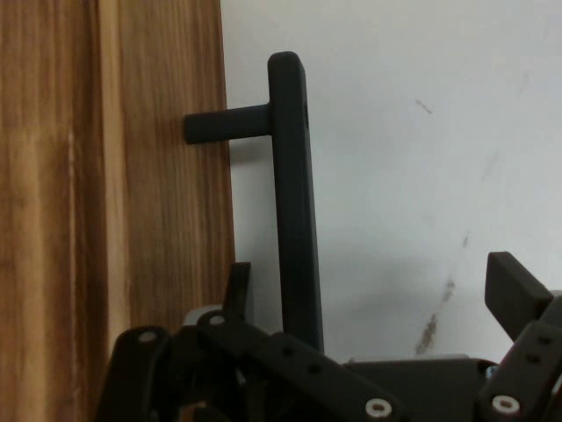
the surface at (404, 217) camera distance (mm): 271
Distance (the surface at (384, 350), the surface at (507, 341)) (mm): 57
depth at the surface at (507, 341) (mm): 253
